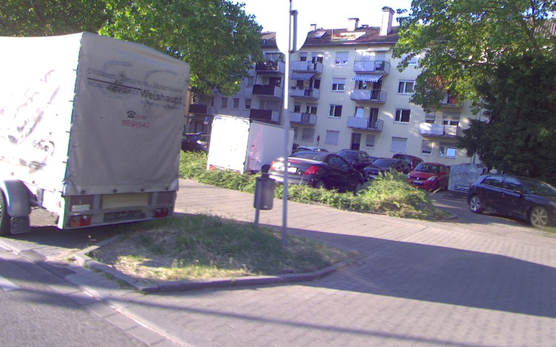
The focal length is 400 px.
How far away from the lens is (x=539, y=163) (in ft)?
59.5

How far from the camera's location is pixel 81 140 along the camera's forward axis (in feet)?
15.5

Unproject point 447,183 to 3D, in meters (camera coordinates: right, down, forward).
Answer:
(9.65, 0.56, 22.03)

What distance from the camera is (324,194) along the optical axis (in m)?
10.3

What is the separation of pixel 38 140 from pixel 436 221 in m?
8.67

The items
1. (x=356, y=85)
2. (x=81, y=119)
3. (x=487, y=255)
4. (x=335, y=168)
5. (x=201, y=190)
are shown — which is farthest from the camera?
(x=356, y=85)

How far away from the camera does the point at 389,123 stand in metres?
38.9

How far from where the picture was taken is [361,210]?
9779 millimetres

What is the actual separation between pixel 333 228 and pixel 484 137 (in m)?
16.1

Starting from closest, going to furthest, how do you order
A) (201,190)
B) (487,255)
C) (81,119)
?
1. (81,119)
2. (487,255)
3. (201,190)

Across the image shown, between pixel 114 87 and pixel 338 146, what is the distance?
38255 mm

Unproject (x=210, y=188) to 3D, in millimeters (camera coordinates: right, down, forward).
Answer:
(-1848, 387, 11195)

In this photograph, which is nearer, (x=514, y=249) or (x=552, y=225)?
(x=514, y=249)

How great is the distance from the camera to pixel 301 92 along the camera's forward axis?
43.4 meters

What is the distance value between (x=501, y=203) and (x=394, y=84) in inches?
1113

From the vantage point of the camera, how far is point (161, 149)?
5.59 m

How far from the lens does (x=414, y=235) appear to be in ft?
25.1

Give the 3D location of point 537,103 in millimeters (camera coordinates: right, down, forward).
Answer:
(14470, -3756, 21003)

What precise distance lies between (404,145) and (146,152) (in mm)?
35758

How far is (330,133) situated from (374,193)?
106 feet

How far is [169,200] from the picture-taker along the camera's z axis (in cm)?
593

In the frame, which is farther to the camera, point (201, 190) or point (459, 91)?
point (459, 91)

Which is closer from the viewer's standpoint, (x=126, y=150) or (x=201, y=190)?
(x=126, y=150)
